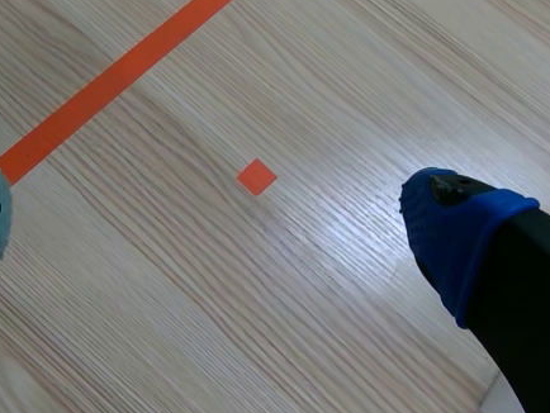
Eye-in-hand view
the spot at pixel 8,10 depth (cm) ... 32.6
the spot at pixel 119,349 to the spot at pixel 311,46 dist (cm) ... 24.4
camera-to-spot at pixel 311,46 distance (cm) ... 36.3
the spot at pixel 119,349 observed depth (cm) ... 28.6
